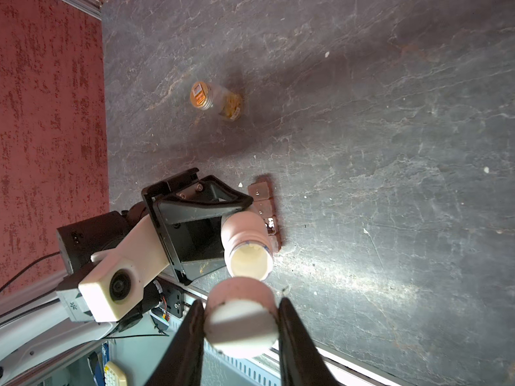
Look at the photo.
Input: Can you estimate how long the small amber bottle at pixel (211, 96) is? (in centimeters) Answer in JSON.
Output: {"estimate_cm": 9.4}
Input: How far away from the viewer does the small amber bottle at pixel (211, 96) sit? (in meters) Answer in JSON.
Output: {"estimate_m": 0.343}
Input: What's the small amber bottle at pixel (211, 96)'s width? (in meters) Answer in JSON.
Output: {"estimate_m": 0.039}
